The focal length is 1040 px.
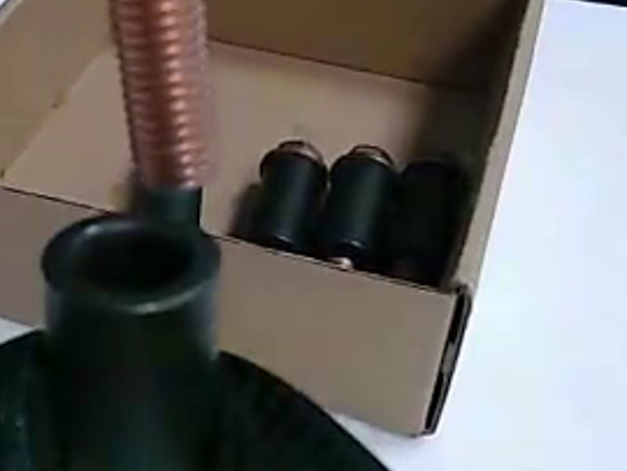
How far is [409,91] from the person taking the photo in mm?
372

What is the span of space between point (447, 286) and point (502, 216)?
97 millimetres

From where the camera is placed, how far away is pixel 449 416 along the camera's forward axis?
27.2 centimetres

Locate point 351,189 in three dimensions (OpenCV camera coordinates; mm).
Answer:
(11, -13, 303)

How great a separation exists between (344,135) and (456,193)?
0.057 metres

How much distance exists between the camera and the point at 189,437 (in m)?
0.121

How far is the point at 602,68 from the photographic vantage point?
39.5cm

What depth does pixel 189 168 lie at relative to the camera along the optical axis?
0.115 meters

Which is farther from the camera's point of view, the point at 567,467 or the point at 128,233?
the point at 567,467

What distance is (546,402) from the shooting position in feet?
0.916

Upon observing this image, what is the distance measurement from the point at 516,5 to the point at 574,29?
7.5 centimetres

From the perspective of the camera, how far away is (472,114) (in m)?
0.364

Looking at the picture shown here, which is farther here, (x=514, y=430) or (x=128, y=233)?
(x=514, y=430)

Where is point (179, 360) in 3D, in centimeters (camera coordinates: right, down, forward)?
(-1.5, 1.4, 11.5)

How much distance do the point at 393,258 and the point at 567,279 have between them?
2.11 inches

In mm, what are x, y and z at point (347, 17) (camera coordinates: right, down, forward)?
(12, -76, 367)

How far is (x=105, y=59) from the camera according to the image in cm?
37.5

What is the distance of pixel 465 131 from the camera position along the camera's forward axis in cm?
35.9

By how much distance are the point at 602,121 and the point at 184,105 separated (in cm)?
28.4

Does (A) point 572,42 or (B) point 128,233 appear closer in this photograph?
(B) point 128,233

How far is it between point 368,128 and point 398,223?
0.063m

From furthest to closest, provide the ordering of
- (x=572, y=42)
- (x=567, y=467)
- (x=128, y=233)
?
(x=572, y=42) > (x=567, y=467) > (x=128, y=233)

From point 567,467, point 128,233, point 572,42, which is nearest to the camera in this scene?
point 128,233
